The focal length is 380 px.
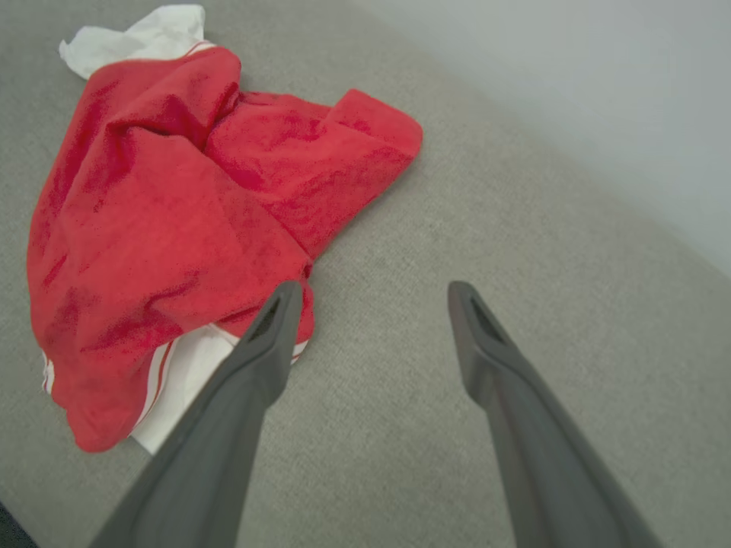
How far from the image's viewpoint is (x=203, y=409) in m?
0.071

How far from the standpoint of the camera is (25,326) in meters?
0.236

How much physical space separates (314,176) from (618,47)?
0.435 m

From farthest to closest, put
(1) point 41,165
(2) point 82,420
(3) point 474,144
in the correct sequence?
(3) point 474,144
(1) point 41,165
(2) point 82,420

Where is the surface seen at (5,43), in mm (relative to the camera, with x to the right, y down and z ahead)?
(-313, -201, 305)

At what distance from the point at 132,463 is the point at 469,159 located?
0.345 m

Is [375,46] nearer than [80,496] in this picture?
No

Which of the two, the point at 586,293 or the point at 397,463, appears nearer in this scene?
the point at 397,463

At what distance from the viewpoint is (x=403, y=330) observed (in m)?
0.265

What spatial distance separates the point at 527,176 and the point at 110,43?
398mm

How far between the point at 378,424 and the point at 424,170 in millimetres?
210

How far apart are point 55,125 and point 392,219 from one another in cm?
27.3

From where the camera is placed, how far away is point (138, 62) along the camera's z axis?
0.911ft

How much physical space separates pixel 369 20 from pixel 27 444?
0.487m

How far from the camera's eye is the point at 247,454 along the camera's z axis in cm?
7.5

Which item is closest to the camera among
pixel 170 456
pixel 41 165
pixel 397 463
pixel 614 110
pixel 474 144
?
pixel 170 456

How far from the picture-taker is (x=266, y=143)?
268 mm

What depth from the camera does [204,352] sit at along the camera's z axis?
0.762 feet

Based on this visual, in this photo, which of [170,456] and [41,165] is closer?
[170,456]

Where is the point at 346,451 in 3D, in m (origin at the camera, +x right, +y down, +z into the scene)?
(-0.012, 0.112, 0.234)

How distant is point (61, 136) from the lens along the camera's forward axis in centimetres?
27.8

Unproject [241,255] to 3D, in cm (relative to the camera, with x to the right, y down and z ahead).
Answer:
(-6.9, -1.0, 20.7)

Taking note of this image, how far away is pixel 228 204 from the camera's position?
0.714ft
